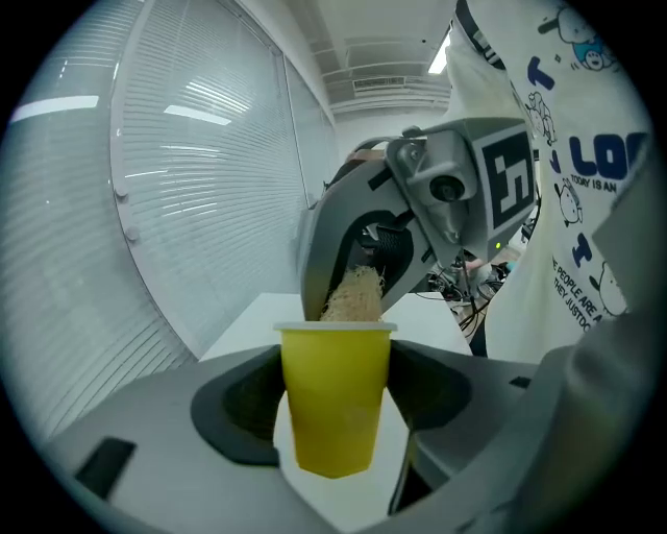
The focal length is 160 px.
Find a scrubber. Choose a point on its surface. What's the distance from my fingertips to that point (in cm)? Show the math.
Where the fingertips would meet: pixel (342, 337), depth ≈ 11.0 cm
Scrubber: pixel (353, 297), depth ≈ 10.3 cm
Ahead = object depth - fingertip depth = 10.3 - 11.0 = -0.7 cm
Right of the fingertips ≈ 0.6 cm
Down from the fingertips ≈ -3.2 cm
Distance = sqrt(ahead^2 + right^2 + down^2) = sqrt((-0.7)^2 + 0.6^2 + (-3.2)^2) = 3.3 cm
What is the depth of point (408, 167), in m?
0.08
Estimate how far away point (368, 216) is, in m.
0.10
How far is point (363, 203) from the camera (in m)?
0.10
